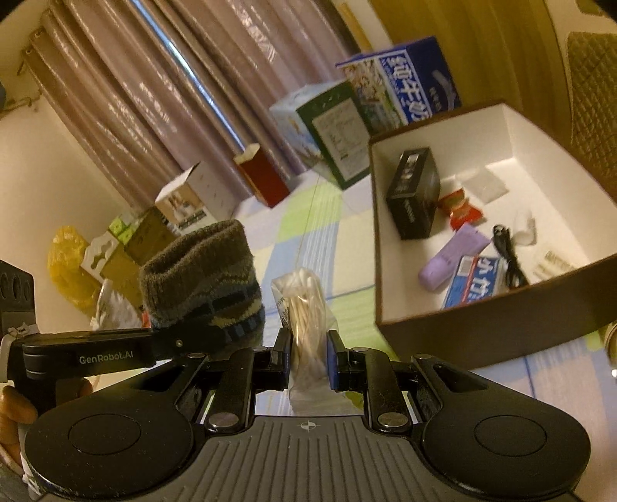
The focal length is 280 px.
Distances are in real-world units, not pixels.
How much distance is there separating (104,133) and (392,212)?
77.20 inches

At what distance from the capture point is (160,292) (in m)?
0.16

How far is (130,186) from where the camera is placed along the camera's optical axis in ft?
5.65

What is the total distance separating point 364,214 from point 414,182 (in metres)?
0.16

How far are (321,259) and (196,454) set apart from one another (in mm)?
437

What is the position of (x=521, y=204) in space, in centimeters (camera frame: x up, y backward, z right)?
(9.0, -32.1, 30.4)

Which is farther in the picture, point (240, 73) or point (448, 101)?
point (240, 73)

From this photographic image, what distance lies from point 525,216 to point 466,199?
119mm

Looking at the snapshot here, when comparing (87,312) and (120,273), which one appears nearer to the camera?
(120,273)

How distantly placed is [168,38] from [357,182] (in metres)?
1.36

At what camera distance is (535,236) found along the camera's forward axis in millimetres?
280

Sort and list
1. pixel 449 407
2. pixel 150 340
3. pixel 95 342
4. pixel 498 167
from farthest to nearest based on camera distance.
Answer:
pixel 498 167 > pixel 150 340 > pixel 95 342 > pixel 449 407

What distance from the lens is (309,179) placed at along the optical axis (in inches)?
28.11

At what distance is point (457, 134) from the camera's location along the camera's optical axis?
1.243 ft

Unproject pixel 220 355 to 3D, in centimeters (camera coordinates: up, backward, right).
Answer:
(-6.5, -20.3, -6.5)

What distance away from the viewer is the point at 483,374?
0.23 m

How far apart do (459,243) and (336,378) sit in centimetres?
29.9

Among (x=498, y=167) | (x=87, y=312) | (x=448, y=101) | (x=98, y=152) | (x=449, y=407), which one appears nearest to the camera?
(x=449, y=407)

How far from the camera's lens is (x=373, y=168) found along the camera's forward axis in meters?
0.36

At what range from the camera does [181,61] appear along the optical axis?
1114 millimetres

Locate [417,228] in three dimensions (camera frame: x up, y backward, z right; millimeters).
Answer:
(53, -373, 149)

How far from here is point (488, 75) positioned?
49.1 cm

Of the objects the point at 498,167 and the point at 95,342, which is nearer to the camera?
the point at 95,342
